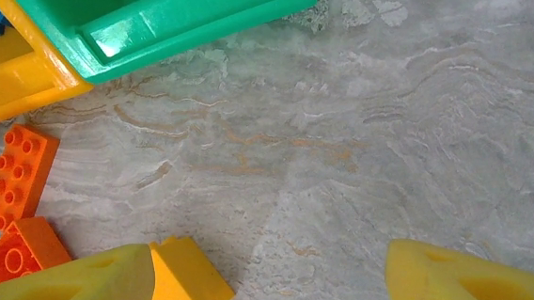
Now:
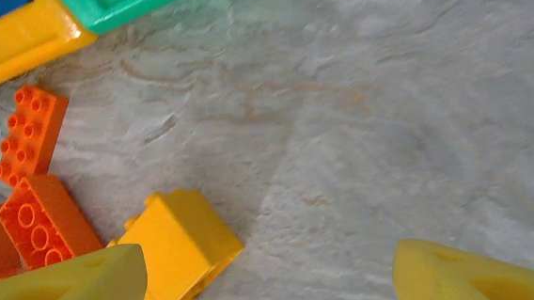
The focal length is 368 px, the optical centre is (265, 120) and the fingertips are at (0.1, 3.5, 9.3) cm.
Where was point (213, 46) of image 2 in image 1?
[208, 97]
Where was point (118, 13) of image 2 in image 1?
[117, 67]
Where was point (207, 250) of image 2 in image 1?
out of view
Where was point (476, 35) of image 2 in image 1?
[453, 101]
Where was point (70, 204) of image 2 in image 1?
[59, 248]
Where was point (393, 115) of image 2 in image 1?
[378, 172]
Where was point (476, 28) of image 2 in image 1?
[453, 95]
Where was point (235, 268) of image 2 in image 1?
out of view
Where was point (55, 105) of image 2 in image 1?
[47, 147]
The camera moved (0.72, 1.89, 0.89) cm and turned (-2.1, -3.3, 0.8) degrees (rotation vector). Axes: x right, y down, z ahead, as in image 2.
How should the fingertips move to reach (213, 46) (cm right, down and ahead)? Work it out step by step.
Same point in image 1: (208, 97)
Lens distortion: small
Corrected for the turn = (208, 97) rotated by (2.1, 3.3, -0.8) degrees = (229, 84)
Shift in y = 84 - 46 = 38 px
Pixels from centre = 84 - 120 = -36 px
Depth = (focal length × move down - pixels from centre × move ahead) / shift = (368 × 1.89 - (-36) × 0.89) / 38 = (695.52 - (-32.04)) / 38 = 727.56 / 38 = 19.1 cm
Right of the camera = (x - centre x) × depth / focal length = (213 - 265) × 19.1 / 368 = -2.7 cm
Down from the camera = (y - centre y) × depth / focal length = (46 - 120) × 19.1 / 368 = -3.8 cm
From the fingertips = (right, down, depth) - fingertips = (-2.7, -3.8, 19.1) - (0.1, 3.5, 9.3) = (-2.8, -7.3, 9.8) cm
Between the fingers? no
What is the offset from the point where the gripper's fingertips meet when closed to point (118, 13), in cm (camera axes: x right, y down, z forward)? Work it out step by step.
Same point in image 1: (117, 67)
Lens distortion: small
Corrected for the turn = (117, 67) rotated by (2.1, 3.3, -0.8) degrees = (140, 56)
Shift in y = 56 - 13 = 43 px
Pixels from centre = 56 - 120 = -64 px
Depth = (focal length × move down - pixels from centre × move ahead) / shift = (368 × 1.89 - (-64) × 0.89) / 43 = (695.52 - (-56.96)) / 43 = 752.48 / 43 = 17.5 cm
Right of the camera = (x - centre x) × depth / focal length = (118 - 265) × 17.5 / 368 = -7.0 cm
Down from the camera = (y - centre y) × depth / focal length = (13 - 120) × 17.5 / 368 = -5.1 cm
From the fingertips = (right, down, depth) - fingertips = (-7.0, -5.1, 17.5) - (0.1, 3.5, 9.3) = (-7.1, -8.6, 8.2) cm
Between the fingers? no
